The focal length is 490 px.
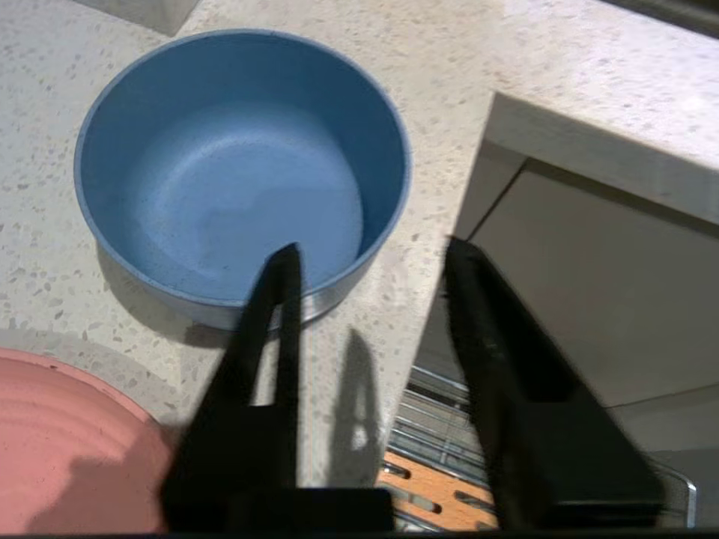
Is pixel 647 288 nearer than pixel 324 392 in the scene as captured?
No

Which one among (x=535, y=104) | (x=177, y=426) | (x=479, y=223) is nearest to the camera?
(x=177, y=426)

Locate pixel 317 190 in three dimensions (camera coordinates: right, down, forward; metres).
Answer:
(-0.020, -0.036, 0.224)

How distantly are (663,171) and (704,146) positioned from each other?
0.03m

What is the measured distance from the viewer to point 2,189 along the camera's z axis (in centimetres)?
22.5

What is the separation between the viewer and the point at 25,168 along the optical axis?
0.760 feet

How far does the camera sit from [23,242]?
21.5 cm

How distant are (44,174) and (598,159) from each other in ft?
1.02

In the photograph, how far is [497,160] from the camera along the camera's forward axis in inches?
13.73

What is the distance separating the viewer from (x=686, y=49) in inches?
13.09

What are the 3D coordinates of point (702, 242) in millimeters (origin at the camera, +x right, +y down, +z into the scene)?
(248, -19, 364)

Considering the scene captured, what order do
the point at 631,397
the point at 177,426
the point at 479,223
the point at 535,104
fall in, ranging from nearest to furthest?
the point at 177,426, the point at 535,104, the point at 479,223, the point at 631,397

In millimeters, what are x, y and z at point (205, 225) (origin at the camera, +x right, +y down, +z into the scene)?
(-69, -19, 214)

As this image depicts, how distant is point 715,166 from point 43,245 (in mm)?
361

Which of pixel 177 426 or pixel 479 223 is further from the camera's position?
pixel 479 223

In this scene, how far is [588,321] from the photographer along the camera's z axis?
51.4 centimetres

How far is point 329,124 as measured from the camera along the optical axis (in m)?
0.22

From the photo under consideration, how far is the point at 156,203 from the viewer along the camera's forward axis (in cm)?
21.2

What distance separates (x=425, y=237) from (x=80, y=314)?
0.16 meters

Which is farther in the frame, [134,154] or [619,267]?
[619,267]

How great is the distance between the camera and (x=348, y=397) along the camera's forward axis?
8.01 inches

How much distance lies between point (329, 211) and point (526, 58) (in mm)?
181

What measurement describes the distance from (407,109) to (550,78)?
3.80 inches
